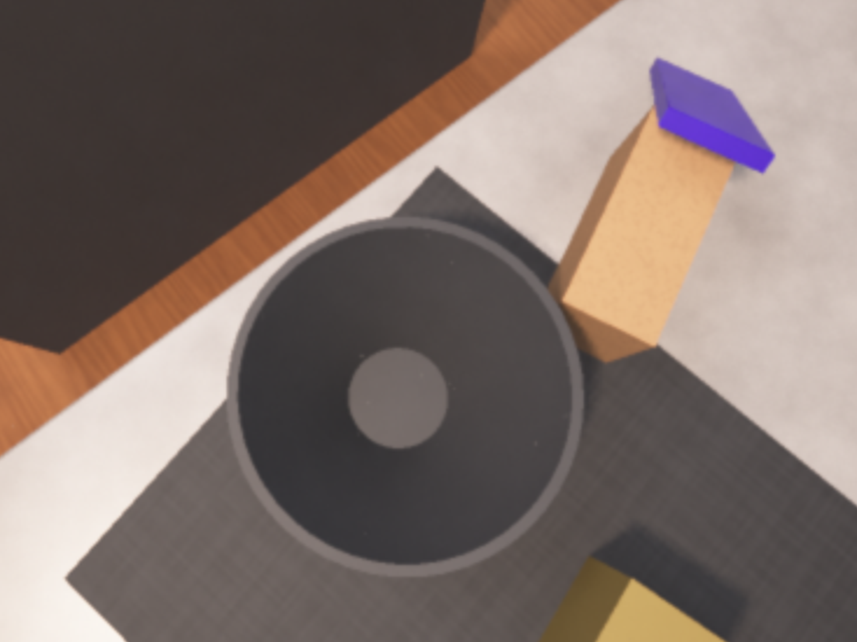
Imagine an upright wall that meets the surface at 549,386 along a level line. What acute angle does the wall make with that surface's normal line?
around 62 degrees
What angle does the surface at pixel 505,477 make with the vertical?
around 30 degrees
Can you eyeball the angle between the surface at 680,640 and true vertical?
around 90 degrees
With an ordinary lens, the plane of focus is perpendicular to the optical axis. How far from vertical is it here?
around 80 degrees
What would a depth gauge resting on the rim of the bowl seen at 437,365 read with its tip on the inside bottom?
around 72 mm
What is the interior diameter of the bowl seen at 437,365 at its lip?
around 137 mm
